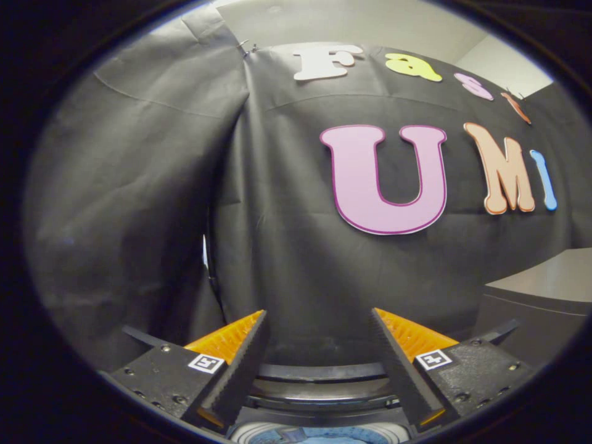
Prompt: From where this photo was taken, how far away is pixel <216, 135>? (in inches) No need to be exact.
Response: It's 14 inches away.

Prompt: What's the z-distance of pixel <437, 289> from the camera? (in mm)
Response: Close to 292 millimetres.

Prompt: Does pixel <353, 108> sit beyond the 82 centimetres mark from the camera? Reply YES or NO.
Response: NO.

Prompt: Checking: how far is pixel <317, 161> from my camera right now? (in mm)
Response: Estimated at 387 millimetres.

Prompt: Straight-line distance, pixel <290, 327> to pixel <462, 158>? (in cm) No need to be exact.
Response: roughly 55 centimetres

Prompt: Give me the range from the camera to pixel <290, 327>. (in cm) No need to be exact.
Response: About 35 centimetres from the camera.

